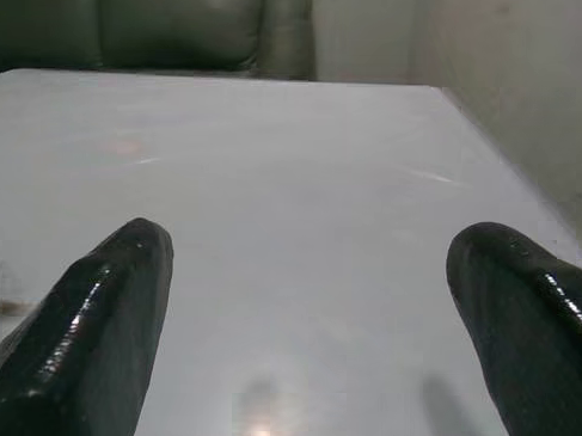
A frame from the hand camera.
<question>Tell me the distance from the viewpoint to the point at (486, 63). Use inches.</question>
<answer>34.8 in.</answer>
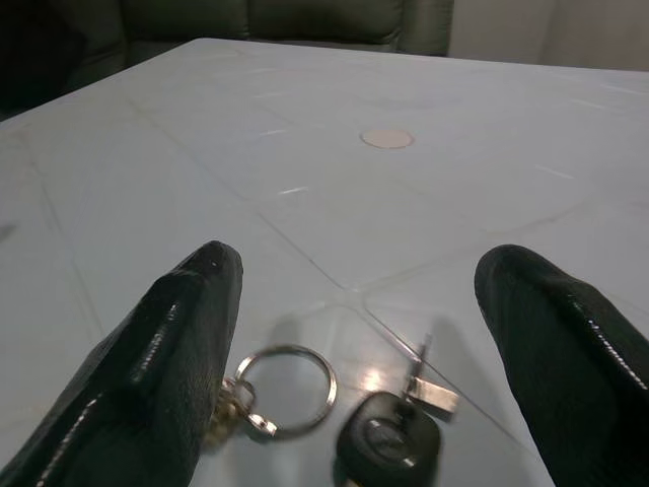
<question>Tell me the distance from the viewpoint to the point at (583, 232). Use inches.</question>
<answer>10.5 in.</answer>
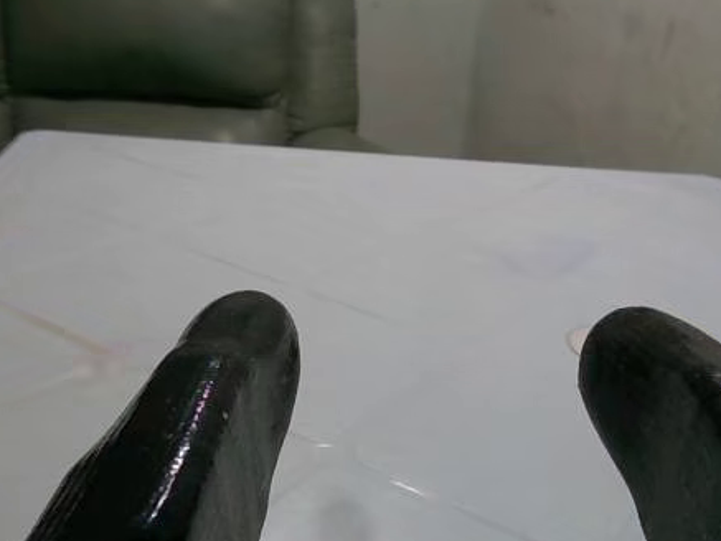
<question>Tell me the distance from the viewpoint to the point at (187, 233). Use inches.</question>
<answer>18.3 in.</answer>
